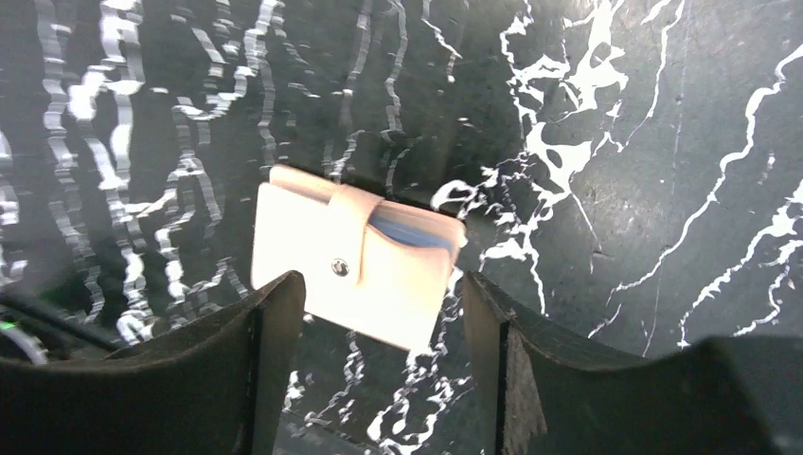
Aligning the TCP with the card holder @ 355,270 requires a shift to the left.
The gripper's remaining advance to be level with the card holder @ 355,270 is 33 mm.
